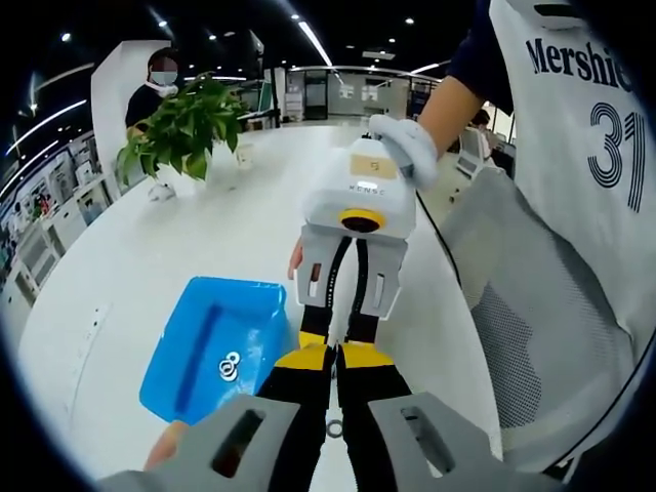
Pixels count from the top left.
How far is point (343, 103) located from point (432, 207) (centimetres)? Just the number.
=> 491.0
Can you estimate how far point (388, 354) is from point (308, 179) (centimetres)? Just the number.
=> 49.0
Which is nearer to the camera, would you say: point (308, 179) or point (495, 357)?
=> point (495, 357)
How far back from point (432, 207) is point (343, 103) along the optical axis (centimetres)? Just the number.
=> 315.8
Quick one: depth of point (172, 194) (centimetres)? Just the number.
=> 53.5
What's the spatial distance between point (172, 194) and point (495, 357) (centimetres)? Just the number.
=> 86.5
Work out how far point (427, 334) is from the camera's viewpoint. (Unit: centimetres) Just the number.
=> 22.2
